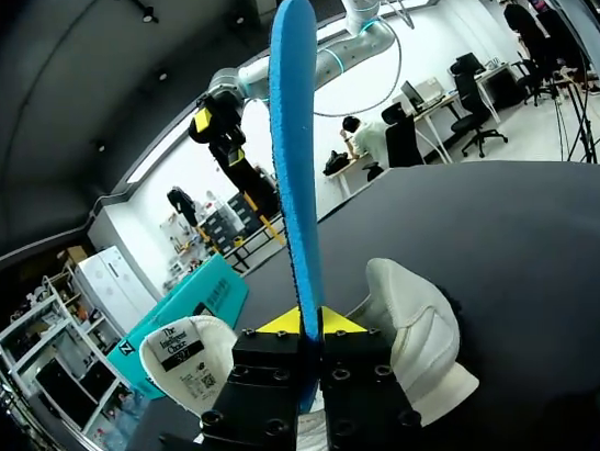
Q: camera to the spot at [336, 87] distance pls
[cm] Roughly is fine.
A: 288 cm
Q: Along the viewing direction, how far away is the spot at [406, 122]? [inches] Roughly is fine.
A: 68 in
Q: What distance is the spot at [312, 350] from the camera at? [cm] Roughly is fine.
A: 9 cm
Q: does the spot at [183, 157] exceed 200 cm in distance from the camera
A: yes
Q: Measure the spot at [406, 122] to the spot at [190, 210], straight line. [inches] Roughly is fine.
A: 96 in
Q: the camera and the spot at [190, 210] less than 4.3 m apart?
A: yes
